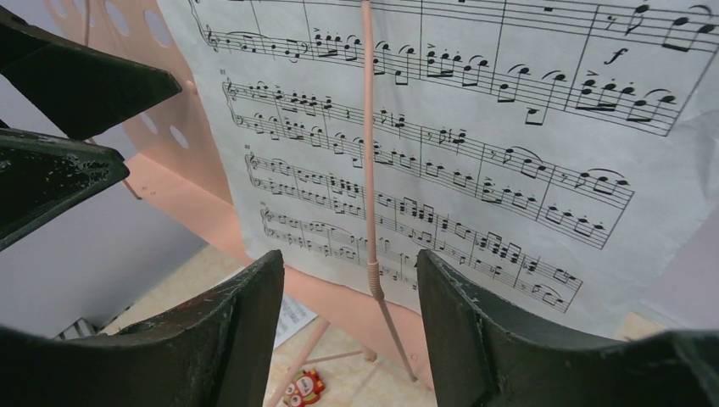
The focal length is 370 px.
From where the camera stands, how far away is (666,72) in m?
0.082

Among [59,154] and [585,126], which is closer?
[585,126]

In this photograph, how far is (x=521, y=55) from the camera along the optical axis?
98 mm

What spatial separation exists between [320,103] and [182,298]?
0.769m

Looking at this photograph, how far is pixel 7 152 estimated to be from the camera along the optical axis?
0.418 feet

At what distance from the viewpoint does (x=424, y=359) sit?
207 mm

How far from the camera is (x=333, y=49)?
133mm

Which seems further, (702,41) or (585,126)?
(585,126)

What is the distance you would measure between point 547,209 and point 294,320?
2.193ft

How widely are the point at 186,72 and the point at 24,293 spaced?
0.746 meters

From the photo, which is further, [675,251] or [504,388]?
[675,251]

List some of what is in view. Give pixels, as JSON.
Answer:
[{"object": "pink retaining wire", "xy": [367, 153]}]

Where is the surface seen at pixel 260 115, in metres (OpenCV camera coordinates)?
(-0.049, -0.044, 0.179)

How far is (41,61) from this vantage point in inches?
7.63

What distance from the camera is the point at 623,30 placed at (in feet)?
0.269

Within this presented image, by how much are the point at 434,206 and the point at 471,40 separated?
0.070m

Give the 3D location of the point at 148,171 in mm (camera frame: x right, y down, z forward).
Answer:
(-201, -33, 347)

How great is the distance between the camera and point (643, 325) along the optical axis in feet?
2.071
